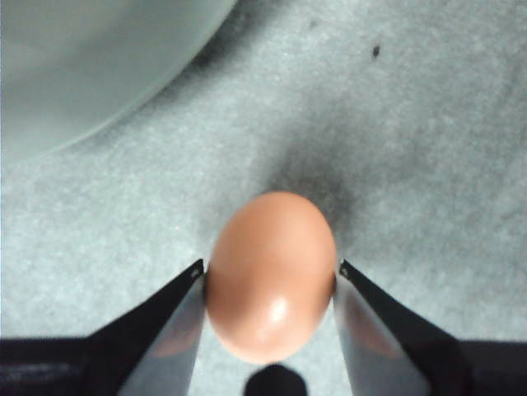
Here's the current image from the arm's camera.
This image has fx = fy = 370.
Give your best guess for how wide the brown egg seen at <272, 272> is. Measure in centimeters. 3.9 centimeters
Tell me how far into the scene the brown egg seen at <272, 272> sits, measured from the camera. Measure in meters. 0.107 meters
